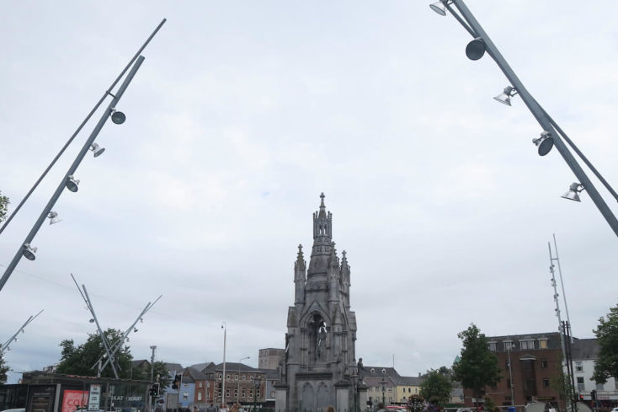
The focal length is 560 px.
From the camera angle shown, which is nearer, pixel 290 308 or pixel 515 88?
pixel 515 88

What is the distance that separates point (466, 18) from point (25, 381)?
8271 cm

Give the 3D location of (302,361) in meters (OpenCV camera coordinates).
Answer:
(-0.38, 9.77, 34.34)

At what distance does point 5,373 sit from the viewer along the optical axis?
7986cm

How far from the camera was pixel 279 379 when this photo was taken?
34.5m

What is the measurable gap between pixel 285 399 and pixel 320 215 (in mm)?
12325

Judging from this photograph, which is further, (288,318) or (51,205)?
(288,318)

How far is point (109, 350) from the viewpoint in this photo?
2129 inches

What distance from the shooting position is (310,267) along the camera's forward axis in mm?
36512

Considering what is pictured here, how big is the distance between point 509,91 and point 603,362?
47491 mm

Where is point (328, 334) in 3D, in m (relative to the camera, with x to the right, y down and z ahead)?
(1.25, 8.05, 34.26)

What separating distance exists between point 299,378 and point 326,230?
32.6 feet

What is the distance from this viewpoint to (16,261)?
1977 centimetres

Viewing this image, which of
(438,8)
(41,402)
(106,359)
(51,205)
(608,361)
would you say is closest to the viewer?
(438,8)

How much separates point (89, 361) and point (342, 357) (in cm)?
4536

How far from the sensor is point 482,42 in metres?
11.9

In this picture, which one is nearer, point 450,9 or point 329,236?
point 450,9

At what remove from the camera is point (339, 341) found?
3367cm

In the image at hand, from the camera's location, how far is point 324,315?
34.7 metres

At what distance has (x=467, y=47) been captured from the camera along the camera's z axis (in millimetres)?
11882

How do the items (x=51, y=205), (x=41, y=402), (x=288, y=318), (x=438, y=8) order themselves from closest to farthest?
(x=438, y=8) → (x=51, y=205) → (x=41, y=402) → (x=288, y=318)

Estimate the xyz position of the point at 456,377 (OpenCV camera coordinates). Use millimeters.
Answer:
(18976, 22042, 69767)

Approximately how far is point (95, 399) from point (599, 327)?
1796 inches
